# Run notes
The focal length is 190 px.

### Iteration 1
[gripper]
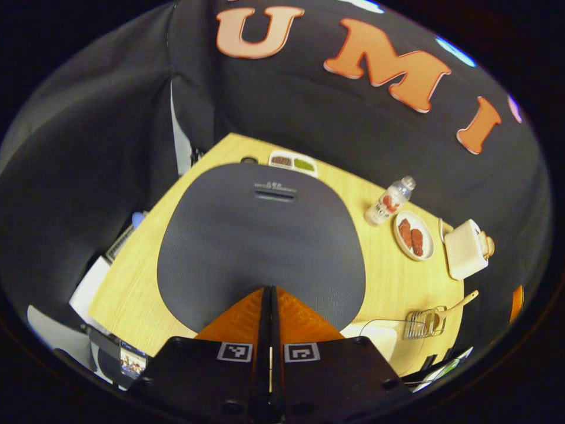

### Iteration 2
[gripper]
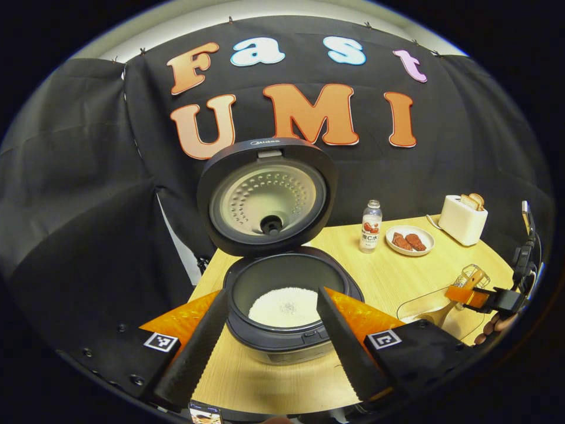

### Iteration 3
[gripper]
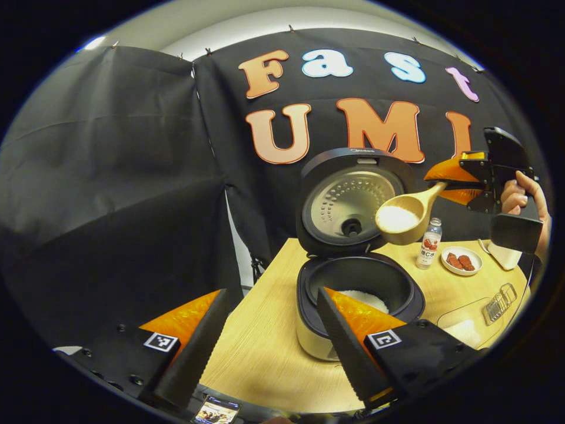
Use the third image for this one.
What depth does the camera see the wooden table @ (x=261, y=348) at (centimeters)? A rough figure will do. ~30 centimetres
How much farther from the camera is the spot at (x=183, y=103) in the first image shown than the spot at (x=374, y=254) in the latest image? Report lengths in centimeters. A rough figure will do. 26 centimetres
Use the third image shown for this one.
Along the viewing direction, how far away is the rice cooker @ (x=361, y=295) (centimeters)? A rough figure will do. ~39 centimetres
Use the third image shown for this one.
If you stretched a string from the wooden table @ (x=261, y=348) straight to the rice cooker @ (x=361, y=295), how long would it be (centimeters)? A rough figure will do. ~27 centimetres
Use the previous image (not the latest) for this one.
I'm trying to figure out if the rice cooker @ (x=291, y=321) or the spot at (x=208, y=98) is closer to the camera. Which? the rice cooker @ (x=291, y=321)
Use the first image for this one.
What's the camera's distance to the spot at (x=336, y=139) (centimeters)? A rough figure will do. ~59 centimetres
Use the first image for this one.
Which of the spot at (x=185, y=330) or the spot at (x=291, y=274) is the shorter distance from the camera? the spot at (x=291, y=274)
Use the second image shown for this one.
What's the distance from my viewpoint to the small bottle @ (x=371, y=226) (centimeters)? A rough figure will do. ~54 centimetres
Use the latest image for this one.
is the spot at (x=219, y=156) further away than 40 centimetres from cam yes
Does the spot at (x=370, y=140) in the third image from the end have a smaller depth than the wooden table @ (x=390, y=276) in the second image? no
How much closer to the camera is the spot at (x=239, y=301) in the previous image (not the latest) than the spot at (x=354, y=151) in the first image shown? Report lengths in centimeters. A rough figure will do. 29 centimetres
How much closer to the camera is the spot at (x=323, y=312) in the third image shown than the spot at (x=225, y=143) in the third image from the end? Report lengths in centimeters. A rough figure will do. 52 centimetres
